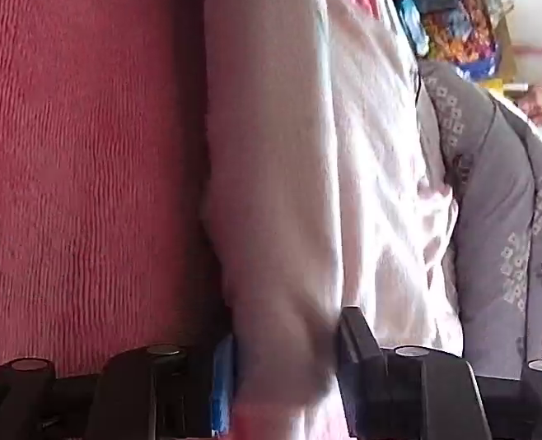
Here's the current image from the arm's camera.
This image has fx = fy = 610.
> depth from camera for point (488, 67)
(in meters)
Roughly 2.22 meters from the viewpoint.
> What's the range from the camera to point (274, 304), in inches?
I'd say 5 inches.
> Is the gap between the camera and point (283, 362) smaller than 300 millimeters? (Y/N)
Y
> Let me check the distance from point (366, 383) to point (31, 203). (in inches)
That's roughly 3 inches.
